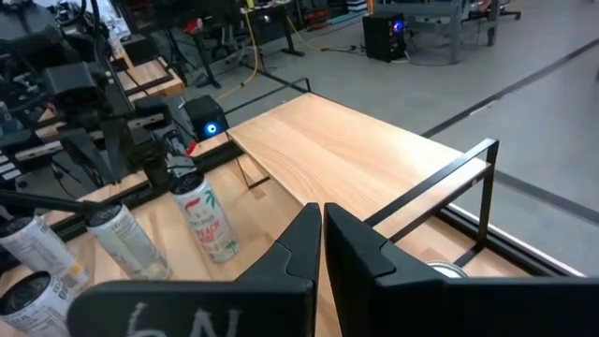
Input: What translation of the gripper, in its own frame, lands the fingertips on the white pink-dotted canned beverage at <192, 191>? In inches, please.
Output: 6.0in left, 4.6in down and 10.7in forward
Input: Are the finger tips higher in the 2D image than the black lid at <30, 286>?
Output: yes
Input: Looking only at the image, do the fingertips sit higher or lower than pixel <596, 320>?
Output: higher
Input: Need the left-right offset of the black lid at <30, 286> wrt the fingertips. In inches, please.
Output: 12.3in left
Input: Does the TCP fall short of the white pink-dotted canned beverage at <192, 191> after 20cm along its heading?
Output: yes
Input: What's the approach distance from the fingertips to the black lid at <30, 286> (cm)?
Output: 17.4cm
